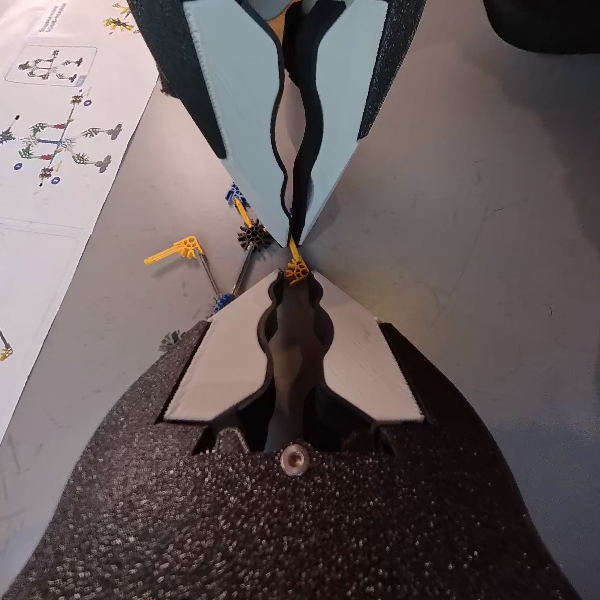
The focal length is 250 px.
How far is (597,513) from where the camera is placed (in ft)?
0.377

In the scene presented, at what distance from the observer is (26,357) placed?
0.153 metres

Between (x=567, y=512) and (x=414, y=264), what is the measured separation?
0.136 metres

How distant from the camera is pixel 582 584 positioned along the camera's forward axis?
10.9 centimetres

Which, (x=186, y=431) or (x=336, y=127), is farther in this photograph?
(x=336, y=127)

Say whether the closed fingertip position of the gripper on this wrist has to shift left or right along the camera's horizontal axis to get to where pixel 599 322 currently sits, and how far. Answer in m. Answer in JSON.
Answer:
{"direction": "right", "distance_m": 0.163}

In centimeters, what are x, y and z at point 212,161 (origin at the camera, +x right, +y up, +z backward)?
(-6.4, 10.2, -18.5)

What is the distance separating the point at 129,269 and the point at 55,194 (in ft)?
0.299

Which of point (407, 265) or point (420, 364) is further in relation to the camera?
point (407, 265)

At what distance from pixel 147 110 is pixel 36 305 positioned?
168mm

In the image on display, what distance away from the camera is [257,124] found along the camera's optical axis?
94mm

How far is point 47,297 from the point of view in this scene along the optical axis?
16.3 centimetres

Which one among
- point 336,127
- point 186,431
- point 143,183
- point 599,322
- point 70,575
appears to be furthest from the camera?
point 143,183

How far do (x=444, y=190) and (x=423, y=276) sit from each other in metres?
0.064

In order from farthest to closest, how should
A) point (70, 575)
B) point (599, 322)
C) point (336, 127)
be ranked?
point (599, 322), point (336, 127), point (70, 575)

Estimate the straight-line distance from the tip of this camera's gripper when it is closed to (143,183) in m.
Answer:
0.137

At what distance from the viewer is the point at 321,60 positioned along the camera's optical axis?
0.284 ft

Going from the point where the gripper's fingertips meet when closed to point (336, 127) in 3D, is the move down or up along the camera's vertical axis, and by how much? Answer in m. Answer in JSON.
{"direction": "up", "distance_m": 0.058}

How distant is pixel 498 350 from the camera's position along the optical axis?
0.137m

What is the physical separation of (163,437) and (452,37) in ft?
1.050

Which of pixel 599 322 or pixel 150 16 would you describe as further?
pixel 599 322

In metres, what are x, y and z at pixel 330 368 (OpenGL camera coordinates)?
(0.009, -0.021, -0.077)

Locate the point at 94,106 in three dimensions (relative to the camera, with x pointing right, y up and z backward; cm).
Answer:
(-16.9, 15.9, -20.7)

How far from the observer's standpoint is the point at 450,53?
19.7cm

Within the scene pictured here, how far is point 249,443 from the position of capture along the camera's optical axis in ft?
0.428

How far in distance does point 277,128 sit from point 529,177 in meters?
0.176

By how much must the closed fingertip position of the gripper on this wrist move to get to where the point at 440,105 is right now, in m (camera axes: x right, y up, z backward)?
(0.103, 0.128, -0.032)
